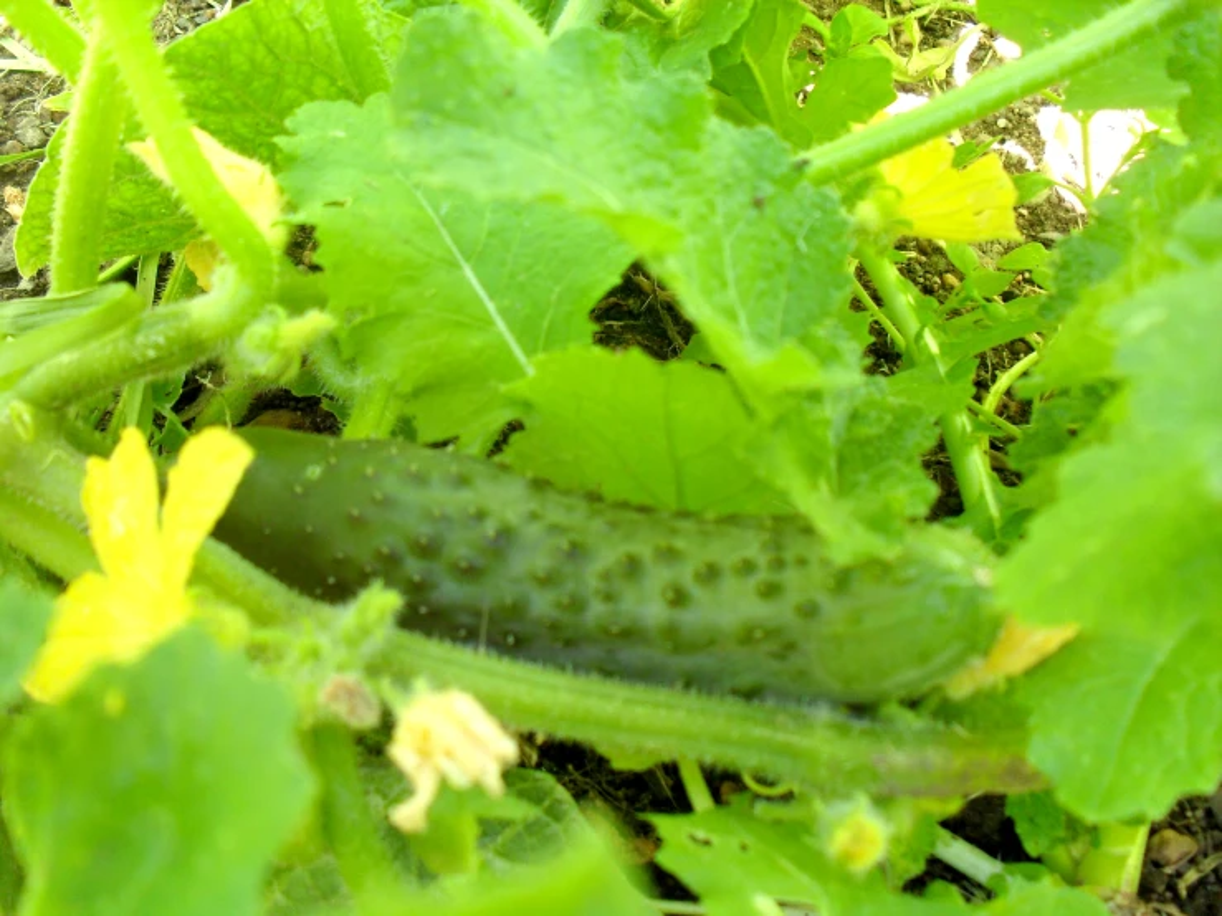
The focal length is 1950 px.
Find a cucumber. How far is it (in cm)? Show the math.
Pixel: (606, 574)
Edges: (235, 501), (983, 647)
Size in the image = sqrt((983 - 235)^2 + (647 - 501)^2) = 762 px
Actual size ≈ 15.9 cm
Depth = focal length * actual size / size in the image = 1950 * 15.9 / 762 = 40.7 cm
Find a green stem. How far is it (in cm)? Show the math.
Pixel: (711, 726)
Edges: (369, 667), (1039, 781)
Size in the image = sqrt((1039 - 369)^2 + (781 - 667)^2) = 680 px
Actual size ≈ 13.8 cm
Depth = focal length * actual size / size in the image = 1950 * 13.8 / 680 = 39.6 cm
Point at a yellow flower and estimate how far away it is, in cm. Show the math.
Pixel: (138, 554)
Edges: (52, 700), (210, 429)
Size in the image = sqrt((210 - 52)^2 + (700 - 429)^2) = 314 px
Actual size ≈ 5.9 cm
Depth = focal length * actual size / size in the image = 1950 * 5.9 / 314 = 36.6 cm
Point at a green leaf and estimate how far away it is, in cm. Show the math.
Pixel: (640, 184)
Edges: (412, 35), (865, 329)
Size in the image = sqrt((865 - 412)^2 + (329 - 35)^2) = 540 px
Actual size ≈ 10.6 cm
Depth = focal length * actual size / size in the image = 1950 * 10.6 / 540 = 38.3 cm
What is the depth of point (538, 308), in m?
0.447
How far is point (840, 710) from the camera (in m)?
0.407
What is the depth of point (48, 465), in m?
0.415
